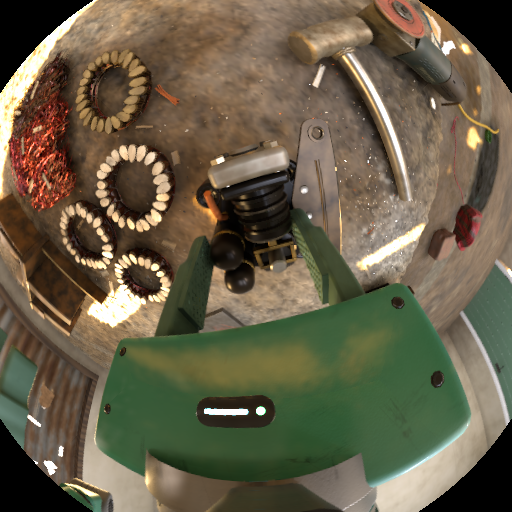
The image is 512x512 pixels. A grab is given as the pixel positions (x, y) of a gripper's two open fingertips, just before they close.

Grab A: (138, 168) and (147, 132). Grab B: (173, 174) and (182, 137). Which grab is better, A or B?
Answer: A

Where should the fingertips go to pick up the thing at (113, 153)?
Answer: [[120, 142], [130, 168]]

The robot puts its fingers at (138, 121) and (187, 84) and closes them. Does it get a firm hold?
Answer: No

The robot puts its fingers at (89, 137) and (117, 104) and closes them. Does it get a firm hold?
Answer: Yes

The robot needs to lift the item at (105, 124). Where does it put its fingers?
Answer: [[100, 136], [110, 104]]

